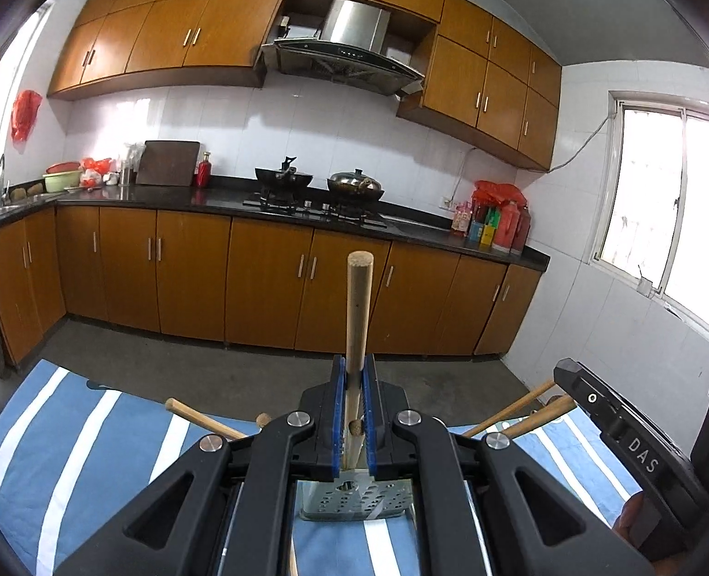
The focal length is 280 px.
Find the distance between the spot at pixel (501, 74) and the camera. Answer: around 1233 mm
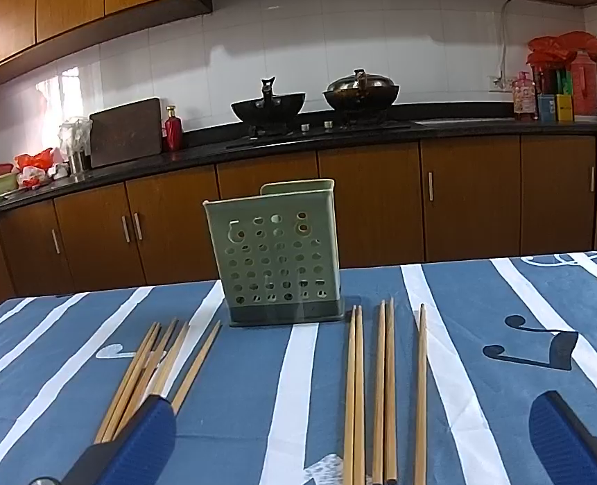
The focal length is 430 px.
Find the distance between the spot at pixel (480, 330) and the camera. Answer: around 383 mm
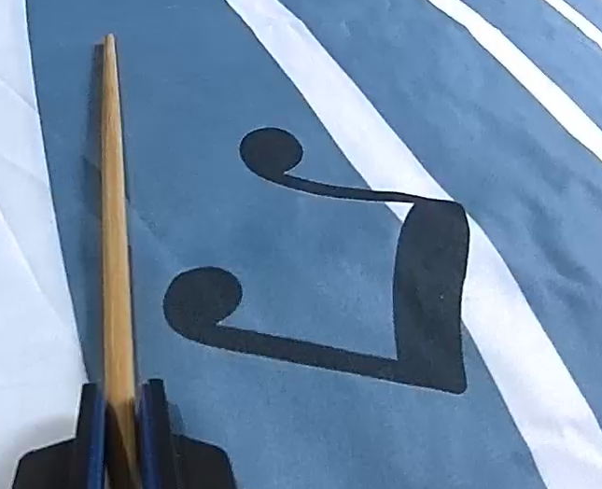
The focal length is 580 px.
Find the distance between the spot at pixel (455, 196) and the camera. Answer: around 197 mm
